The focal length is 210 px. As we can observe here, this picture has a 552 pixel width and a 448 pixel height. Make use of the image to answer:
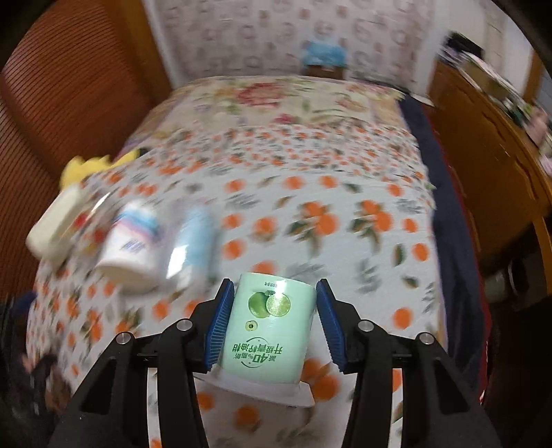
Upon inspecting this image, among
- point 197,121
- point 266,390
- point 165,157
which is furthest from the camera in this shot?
point 197,121

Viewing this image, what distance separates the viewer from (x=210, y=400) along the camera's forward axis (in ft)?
0.48

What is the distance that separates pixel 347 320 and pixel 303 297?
1.10 inches

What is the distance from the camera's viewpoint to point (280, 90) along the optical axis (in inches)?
36.16

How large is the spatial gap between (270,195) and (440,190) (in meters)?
0.66

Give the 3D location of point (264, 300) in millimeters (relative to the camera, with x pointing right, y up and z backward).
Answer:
(-5, -32, -98)

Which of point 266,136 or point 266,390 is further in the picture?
point 266,136

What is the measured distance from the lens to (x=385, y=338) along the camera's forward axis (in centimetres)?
6.6

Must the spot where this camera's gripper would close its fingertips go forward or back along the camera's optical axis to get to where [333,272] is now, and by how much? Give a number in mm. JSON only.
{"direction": "forward", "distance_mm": 71}

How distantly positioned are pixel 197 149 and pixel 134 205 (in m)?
0.58

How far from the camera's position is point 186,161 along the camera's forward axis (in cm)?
67.8

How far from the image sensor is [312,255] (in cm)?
21.0

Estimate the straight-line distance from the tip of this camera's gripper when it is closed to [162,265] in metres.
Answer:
0.10

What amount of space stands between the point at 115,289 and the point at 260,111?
87.9 cm

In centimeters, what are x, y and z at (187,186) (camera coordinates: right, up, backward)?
(-12.2, 6.3, -27.4)

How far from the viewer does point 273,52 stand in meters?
1.35

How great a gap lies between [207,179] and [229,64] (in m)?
1.96

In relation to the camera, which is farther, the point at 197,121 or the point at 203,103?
the point at 203,103

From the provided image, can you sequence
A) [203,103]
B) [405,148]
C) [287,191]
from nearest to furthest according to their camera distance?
[287,191], [405,148], [203,103]

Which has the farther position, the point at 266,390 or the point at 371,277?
the point at 371,277

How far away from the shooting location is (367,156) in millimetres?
607

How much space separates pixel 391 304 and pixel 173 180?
0.32 metres

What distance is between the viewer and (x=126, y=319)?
0.625 feet

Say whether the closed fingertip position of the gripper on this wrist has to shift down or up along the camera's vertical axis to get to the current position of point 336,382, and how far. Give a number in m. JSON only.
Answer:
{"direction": "down", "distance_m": 0.097}

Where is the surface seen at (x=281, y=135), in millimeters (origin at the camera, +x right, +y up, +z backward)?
(23, 356, -724)

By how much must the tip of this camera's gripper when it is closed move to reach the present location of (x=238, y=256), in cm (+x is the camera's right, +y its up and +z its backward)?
(-3.8, 1.2, -8.9)

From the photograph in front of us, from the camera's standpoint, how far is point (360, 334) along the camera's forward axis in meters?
0.07
